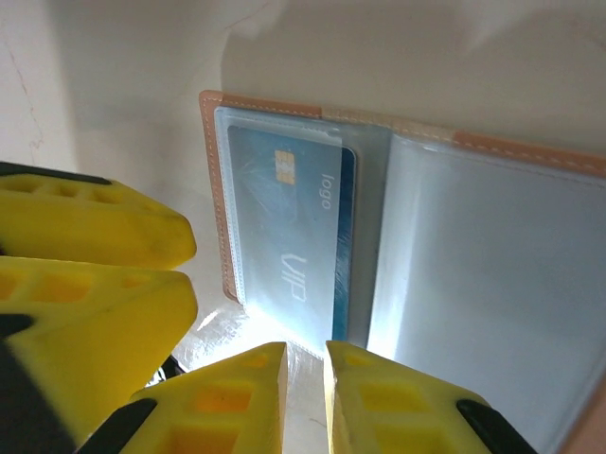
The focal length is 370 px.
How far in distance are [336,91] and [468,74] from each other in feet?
0.128

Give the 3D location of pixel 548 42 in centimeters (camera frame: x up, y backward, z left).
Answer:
(3.9, -7.7, -5.2)

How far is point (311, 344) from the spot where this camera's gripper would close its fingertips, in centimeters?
6.3

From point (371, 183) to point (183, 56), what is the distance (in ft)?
0.343

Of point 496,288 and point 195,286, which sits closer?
point 496,288

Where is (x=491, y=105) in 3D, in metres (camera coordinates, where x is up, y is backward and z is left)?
(0.029, -0.088, -0.045)

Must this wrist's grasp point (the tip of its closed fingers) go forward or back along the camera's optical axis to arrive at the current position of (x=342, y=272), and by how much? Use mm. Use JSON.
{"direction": "forward", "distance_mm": 32}

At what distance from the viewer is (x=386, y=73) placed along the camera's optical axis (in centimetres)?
10.2

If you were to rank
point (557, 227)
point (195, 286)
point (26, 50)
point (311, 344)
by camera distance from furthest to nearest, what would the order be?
1. point (26, 50)
2. point (195, 286)
3. point (311, 344)
4. point (557, 227)

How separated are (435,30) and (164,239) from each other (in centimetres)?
10.0

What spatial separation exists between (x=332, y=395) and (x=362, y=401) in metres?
0.016

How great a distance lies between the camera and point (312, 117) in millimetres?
122

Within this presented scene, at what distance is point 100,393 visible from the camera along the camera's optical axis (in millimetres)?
79

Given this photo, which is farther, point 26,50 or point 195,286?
point 26,50

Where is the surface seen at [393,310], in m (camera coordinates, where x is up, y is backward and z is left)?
(-0.027, -0.122, -0.030)

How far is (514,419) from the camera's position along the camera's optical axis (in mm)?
108

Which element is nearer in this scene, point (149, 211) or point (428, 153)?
point (428, 153)

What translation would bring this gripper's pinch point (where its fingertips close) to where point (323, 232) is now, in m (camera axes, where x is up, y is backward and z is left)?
(0.032, -0.029, -0.006)

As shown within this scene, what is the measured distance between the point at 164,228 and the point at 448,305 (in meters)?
0.092

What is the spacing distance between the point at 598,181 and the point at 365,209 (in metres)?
0.055

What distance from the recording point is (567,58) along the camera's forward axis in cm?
7.6

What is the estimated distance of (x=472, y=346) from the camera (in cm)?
10.7

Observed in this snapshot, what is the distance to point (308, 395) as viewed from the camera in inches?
7.67

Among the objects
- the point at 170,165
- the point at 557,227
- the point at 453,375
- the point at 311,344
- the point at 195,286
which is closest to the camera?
the point at 557,227

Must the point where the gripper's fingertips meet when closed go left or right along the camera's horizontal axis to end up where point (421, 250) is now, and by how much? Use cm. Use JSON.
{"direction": "right", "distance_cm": 3.3}

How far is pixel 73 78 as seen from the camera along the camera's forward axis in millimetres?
236

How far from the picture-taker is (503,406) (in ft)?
0.356
